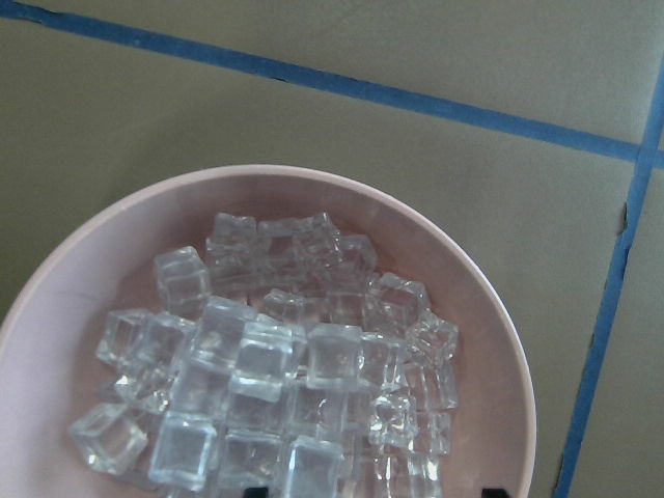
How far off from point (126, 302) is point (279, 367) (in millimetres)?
80

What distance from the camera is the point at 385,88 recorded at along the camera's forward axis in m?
0.26

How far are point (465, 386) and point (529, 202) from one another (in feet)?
0.38

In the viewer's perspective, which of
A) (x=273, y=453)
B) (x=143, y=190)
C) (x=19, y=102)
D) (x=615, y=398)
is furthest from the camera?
(x=615, y=398)

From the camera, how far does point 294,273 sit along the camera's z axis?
226 mm

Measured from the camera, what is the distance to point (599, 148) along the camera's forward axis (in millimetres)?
271

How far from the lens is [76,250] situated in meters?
0.17

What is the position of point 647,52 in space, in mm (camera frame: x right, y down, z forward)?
(177, -110, 269)

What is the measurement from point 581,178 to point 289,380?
197 mm

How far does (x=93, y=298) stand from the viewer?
8.16 inches

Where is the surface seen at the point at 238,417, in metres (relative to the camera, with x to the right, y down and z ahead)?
(-0.042, 0.075, 0.210)

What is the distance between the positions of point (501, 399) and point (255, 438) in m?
0.11

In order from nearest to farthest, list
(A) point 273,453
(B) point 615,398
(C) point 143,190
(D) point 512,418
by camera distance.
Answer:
1. (C) point 143,190
2. (D) point 512,418
3. (A) point 273,453
4. (B) point 615,398

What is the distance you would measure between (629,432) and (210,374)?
0.815 feet

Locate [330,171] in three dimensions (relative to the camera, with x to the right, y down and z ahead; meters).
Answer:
(-0.002, -0.042, 0.264)

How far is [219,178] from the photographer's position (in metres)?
0.17

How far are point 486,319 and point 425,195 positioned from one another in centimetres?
10.1

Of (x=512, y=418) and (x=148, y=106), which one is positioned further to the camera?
(x=148, y=106)

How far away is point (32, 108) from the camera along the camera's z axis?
254mm

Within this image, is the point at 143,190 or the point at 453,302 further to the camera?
the point at 453,302

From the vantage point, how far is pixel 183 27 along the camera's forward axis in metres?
0.26

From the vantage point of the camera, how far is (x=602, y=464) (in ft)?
0.94
